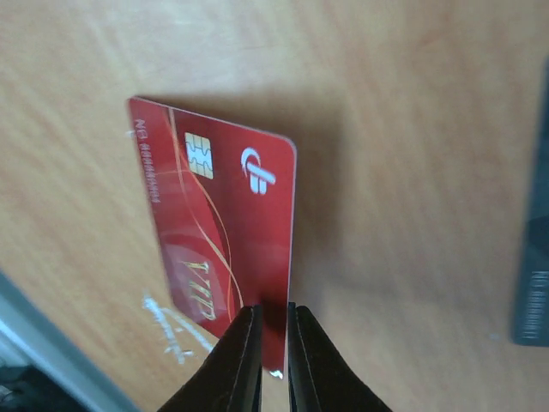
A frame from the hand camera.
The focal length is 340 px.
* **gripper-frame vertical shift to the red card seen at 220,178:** up: 0.041m
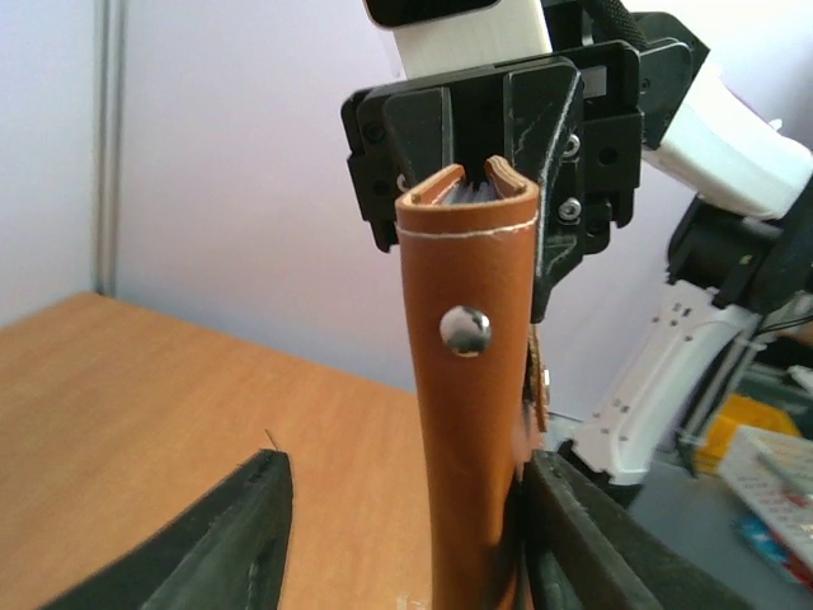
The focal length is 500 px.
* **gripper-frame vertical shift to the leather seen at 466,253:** up: 0.051m
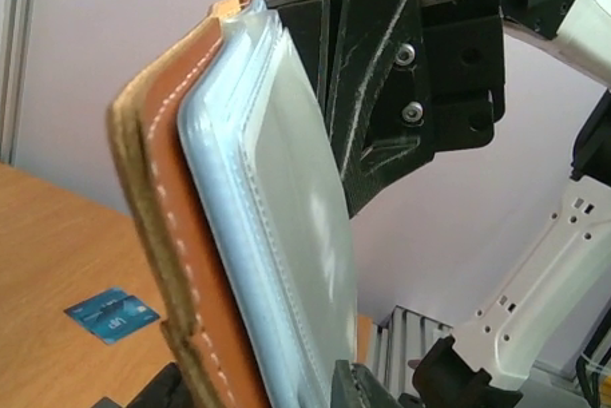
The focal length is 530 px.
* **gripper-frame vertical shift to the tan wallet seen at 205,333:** up: 0.027m
